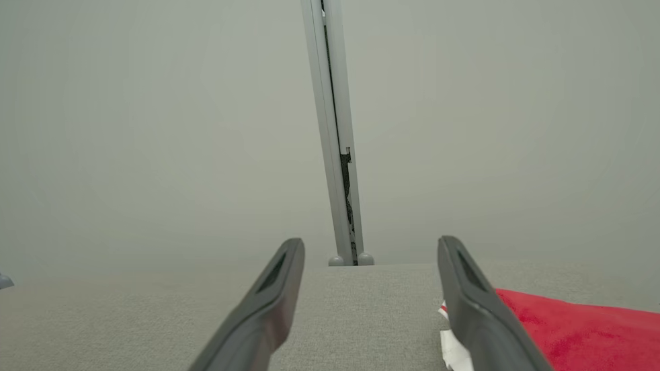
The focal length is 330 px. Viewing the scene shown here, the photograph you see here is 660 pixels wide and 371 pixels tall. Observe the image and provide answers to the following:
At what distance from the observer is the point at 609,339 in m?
0.220

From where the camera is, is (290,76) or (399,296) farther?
(290,76)

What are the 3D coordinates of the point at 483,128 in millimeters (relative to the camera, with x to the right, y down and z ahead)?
(319, -118, 664)

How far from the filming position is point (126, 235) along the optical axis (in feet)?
2.841

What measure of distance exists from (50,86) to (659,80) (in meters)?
1.268

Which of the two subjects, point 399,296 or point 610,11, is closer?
point 399,296

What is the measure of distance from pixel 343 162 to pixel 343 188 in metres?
0.059

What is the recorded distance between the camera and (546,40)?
59.2 centimetres

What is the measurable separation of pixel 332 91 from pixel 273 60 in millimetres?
131

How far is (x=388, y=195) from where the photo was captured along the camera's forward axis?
2.457ft

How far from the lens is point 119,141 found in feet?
2.593

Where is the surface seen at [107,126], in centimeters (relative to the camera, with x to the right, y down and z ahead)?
(-49.4, -13.0, 78.5)

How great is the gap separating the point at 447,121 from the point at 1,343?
77.7cm

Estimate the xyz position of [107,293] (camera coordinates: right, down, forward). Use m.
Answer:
(-0.340, 0.166, 0.534)

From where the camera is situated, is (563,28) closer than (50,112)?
Yes

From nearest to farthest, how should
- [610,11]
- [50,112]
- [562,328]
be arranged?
1. [562,328]
2. [610,11]
3. [50,112]

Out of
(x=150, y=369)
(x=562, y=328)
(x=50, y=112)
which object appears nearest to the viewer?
(x=562, y=328)

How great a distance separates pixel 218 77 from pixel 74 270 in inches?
25.98

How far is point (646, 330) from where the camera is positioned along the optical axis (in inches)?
8.61

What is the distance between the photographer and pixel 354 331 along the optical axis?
350 millimetres

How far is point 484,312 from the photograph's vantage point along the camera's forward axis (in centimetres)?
7.4

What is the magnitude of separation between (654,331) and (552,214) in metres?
0.537

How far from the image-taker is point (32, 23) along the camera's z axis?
0.736 meters
